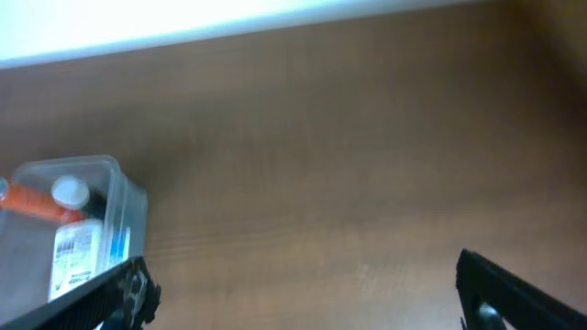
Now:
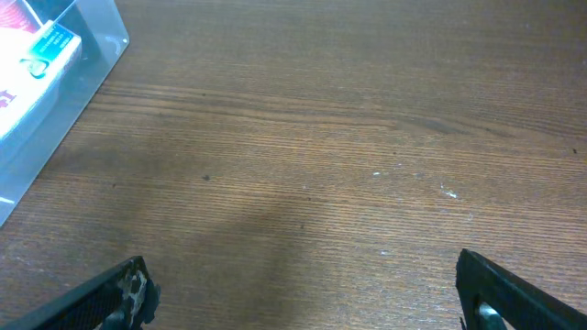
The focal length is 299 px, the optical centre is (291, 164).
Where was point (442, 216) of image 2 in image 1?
[357, 289]
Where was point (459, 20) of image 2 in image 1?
[367, 120]
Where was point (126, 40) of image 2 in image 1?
[145, 199]
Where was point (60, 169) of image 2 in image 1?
hidden
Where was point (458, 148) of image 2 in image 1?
[366, 239]
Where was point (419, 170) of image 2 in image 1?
[344, 261]
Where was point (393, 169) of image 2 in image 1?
[329, 263]
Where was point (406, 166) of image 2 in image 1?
[336, 259]
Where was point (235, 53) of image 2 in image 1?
[220, 190]
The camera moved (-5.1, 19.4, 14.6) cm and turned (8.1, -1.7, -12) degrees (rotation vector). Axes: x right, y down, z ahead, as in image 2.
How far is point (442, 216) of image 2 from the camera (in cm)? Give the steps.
Same point in image 1: (357, 289)
Lens distortion: small
Corrected for the turn = (357, 289) rotated by (-8.1, 1.7, 12) degrees = (337, 356)
Disparity in y = 356 − 216 = 140 px
Pixels from centre = 356 − 164 = 192 px
Depth = (focal length × move down − pixels from centre × move ahead) ÷ disparity = (299 × 19.4 − 192 × 14.6) ÷ 140 = (5800.6 − 2803.2) ÷ 140 = 2997.4 ÷ 140 = 21.4 cm
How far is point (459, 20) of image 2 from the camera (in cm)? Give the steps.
Same point in image 1: (367, 120)
Lens distortion: small
Corrected for the turn = (367, 120) rotated by (-8.1, 1.7, 12) degrees = (379, 180)
Disparity in y = 180 − 20 = 160 px
Pixels from centre = 180 − 164 = 16 px
Depth = (focal length × move down − pixels from centre × move ahead) ÷ disparity = (299 × 19.4 − 16 × 14.6) ÷ 160 = (5800.6 − 233.6) ÷ 160 = 5567 ÷ 160 = 34.8 cm
